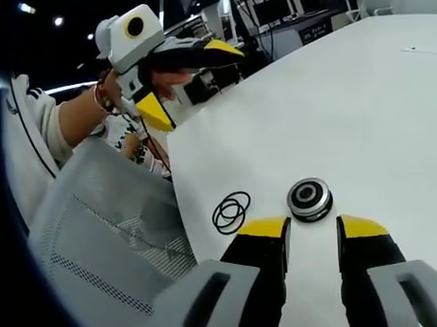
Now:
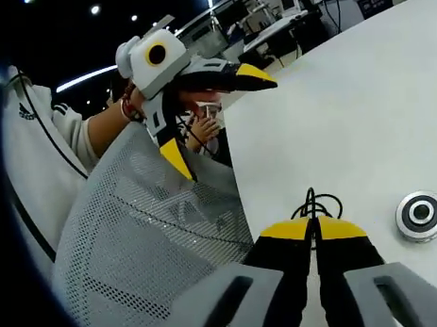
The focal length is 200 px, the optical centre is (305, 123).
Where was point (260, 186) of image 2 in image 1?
[193, 190]
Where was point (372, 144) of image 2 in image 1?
[279, 150]
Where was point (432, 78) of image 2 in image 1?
[338, 95]
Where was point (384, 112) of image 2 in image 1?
[292, 125]
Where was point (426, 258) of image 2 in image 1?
[318, 232]
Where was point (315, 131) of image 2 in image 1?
[238, 145]
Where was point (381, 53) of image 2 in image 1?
[301, 78]
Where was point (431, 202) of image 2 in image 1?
[315, 184]
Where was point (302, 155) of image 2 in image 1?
[226, 164]
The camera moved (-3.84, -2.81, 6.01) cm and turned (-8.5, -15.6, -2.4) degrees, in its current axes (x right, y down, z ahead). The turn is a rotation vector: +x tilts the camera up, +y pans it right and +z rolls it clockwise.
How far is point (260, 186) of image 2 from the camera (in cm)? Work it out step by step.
Match in image 1: (193, 190)
Lens distortion: too large to triangulate
Depth ≈ 25.4 cm
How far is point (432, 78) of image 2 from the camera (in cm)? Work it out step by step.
Match in image 1: (338, 95)
Lens distortion: too large to triangulate
Depth ≈ 25.3 cm
